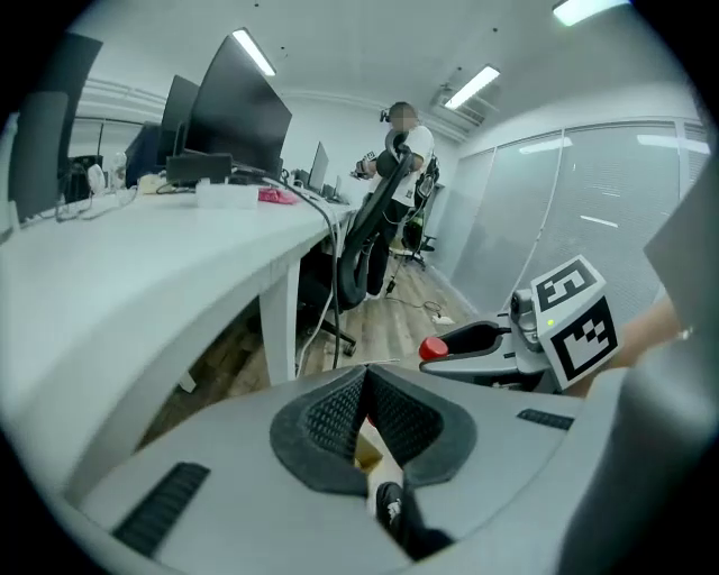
estimated 3D distance, the surface at [317, 370] to the surface at [469, 212]: 299 centimetres
camera distance the surface at [342, 133] minus the surface at [483, 198]: 50 centimetres
est. distance the surface at [483, 198] to the surface at [482, 219]: 36 centimetres
the surface at [317, 370] camera range: 82 centimetres
the surface at [473, 178] depth value: 230 centimetres
depth offset the surface at [442, 183] relative to the surface at [482, 219]: 102 centimetres
